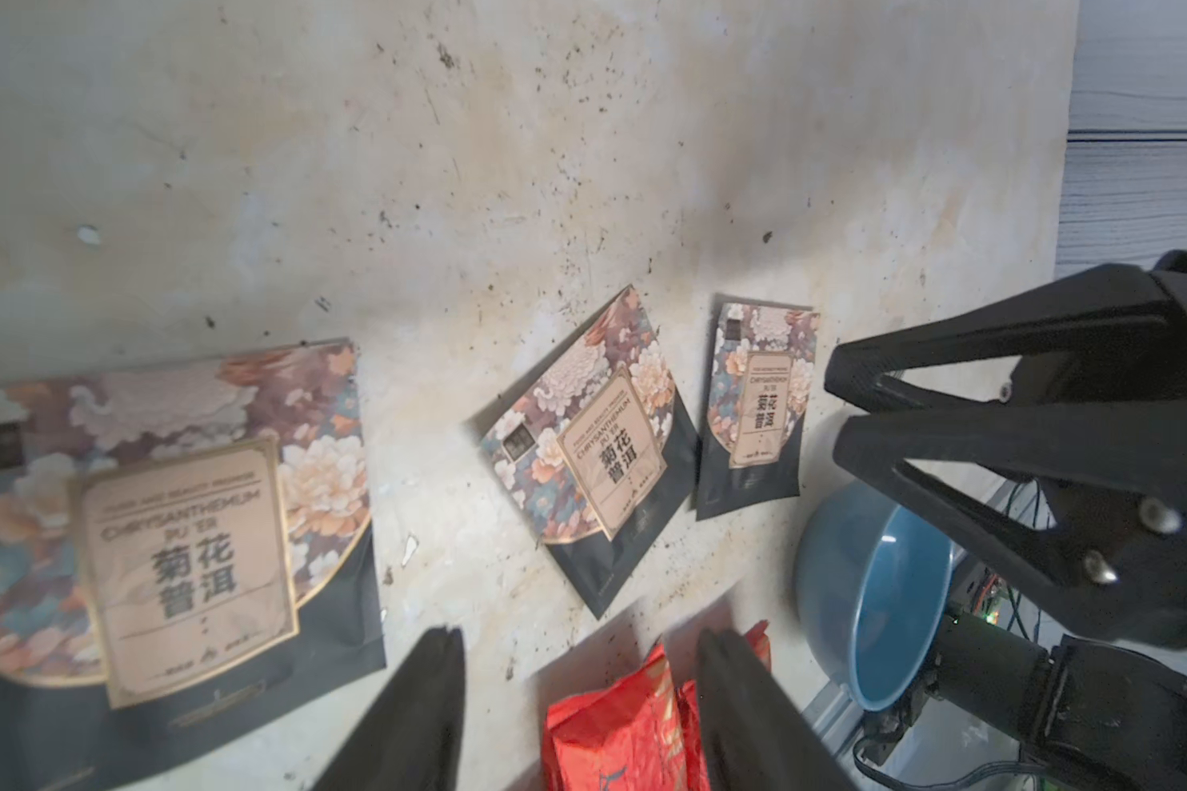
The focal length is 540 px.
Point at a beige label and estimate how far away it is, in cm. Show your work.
Pixel: (145, 520)
Endpoints: (167, 460), (214, 676)
Size in pixels = sqrt((214 - 167)^2 + (676 - 460)^2) = 221 px
Real size ≈ 5.2 cm
Distance = focal length * real size / size in pixels = 540 * 5.2 / 221 = 12.7 cm
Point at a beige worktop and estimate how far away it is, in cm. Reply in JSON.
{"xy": [362, 122], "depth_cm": 13.4}
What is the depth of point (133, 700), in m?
0.122
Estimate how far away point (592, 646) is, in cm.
20.7
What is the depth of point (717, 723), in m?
0.070
